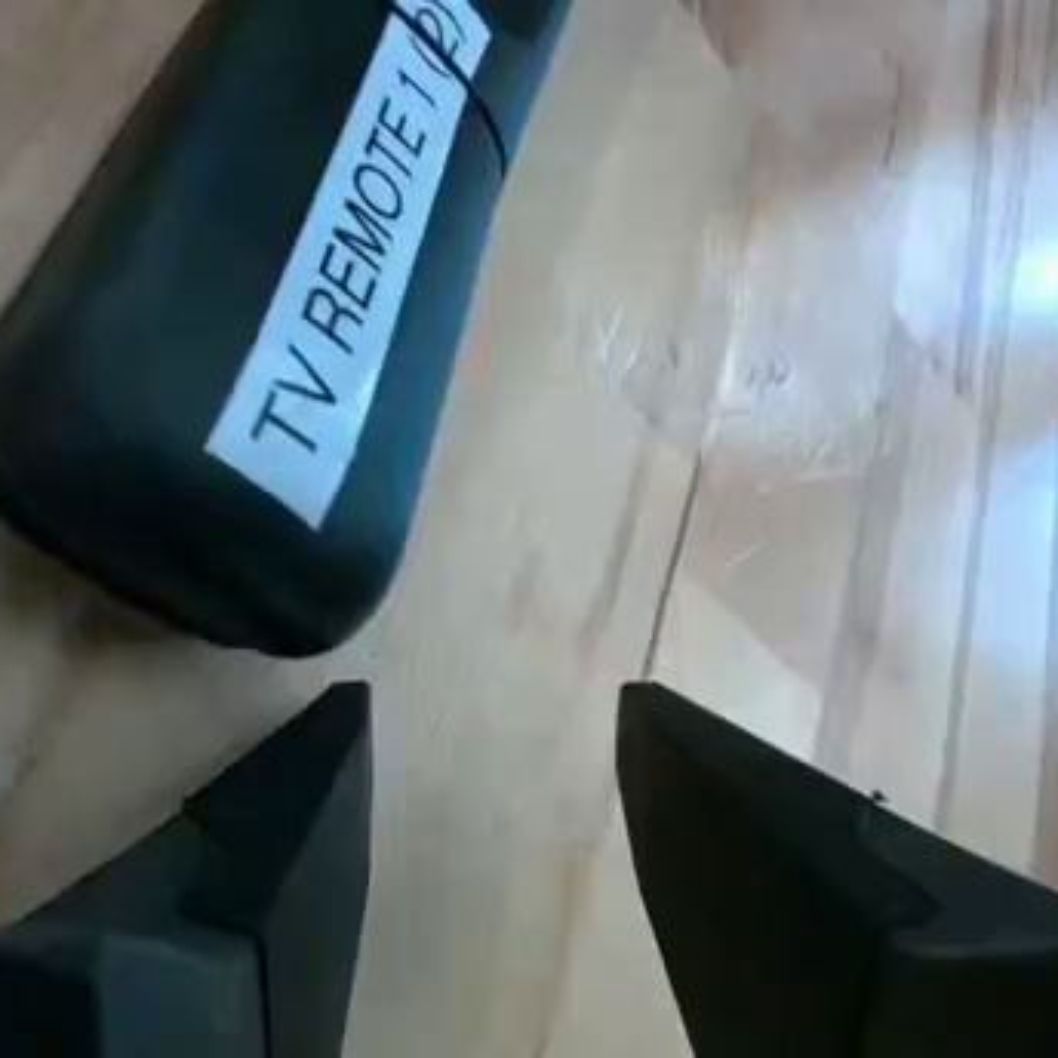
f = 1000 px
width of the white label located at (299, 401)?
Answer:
1.2 cm.
